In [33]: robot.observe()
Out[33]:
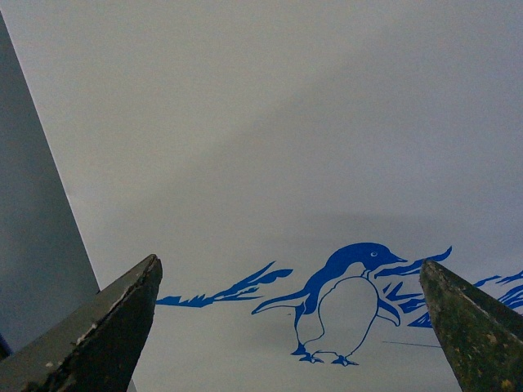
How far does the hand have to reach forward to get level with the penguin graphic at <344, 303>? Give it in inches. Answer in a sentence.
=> Moving straight along its axis, the tool tip reaches the level of the penguin graphic at <344, 303> after 3.7 inches.
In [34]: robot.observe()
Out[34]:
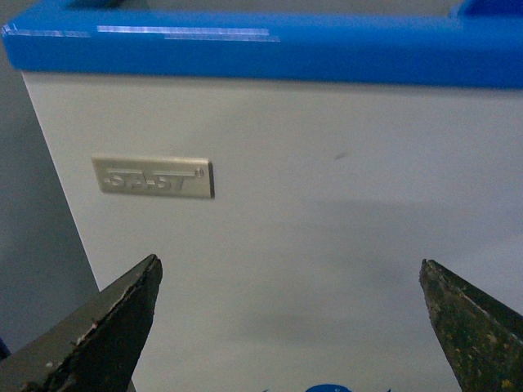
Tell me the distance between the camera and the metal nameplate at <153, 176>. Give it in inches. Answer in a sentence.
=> Relative to the camera, the metal nameplate at <153, 176> sits at a depth of 8.5 inches.
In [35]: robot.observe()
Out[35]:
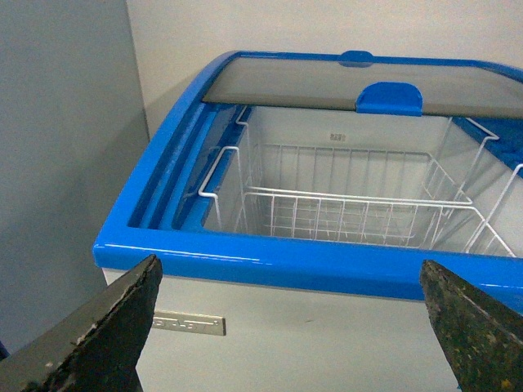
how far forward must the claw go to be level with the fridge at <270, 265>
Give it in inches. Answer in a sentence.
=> The along-axis distance from the fingertips to the fridge at <270, 265> works out to 3.8 inches.
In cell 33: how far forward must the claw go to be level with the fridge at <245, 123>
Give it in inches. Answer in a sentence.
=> Along the tool axis, the fridge at <245, 123> sits beyond the tool tip by 4.2 inches.
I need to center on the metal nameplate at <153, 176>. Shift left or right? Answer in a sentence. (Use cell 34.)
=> Relative to the gripper, the metal nameplate at <153, 176> is on the left.
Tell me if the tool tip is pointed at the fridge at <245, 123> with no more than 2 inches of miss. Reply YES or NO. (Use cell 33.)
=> YES
